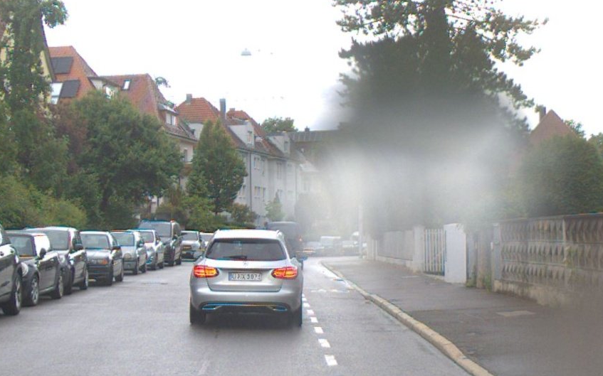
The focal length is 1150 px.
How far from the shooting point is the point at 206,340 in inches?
650

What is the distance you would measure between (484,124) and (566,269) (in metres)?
31.5

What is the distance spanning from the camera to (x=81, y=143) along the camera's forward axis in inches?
2273

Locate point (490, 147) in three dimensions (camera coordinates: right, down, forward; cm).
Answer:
(743, -152, 4517)

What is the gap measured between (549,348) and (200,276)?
18.5 feet

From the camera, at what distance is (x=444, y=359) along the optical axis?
1361 cm

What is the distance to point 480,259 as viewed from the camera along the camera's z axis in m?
26.7

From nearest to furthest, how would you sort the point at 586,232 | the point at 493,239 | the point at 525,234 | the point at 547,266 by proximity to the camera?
the point at 586,232 → the point at 547,266 → the point at 525,234 → the point at 493,239

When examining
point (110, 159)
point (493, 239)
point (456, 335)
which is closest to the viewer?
point (456, 335)

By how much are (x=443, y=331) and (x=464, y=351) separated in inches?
89.0

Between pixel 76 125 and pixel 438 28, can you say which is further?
pixel 76 125

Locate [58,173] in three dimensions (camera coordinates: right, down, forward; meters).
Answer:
(-11.13, -0.62, 52.52)

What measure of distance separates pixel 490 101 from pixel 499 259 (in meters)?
24.4

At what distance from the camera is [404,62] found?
43.1m

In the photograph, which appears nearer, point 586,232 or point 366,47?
point 586,232

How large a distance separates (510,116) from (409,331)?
31813mm

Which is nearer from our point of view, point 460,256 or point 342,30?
point 460,256

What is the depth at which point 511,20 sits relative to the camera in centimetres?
4509

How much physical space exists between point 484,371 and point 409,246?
29.5 meters

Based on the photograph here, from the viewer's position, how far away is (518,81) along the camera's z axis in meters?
45.5

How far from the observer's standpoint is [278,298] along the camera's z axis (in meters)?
16.8

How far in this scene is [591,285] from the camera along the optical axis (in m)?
17.1

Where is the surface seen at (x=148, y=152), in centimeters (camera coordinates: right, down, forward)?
(-844, -186, 6333)
